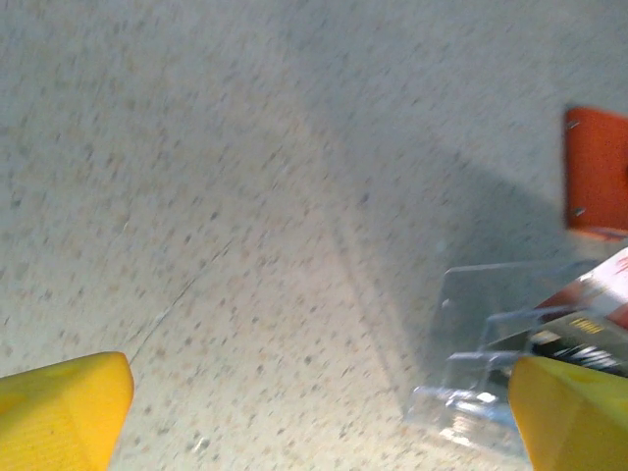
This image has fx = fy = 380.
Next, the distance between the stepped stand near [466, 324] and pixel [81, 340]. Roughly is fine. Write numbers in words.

Nine inches.

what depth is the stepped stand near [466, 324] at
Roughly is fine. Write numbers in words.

Ten inches.

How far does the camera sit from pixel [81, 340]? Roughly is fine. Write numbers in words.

Seven inches.

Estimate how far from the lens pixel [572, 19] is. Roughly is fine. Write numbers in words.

Fourteen inches.

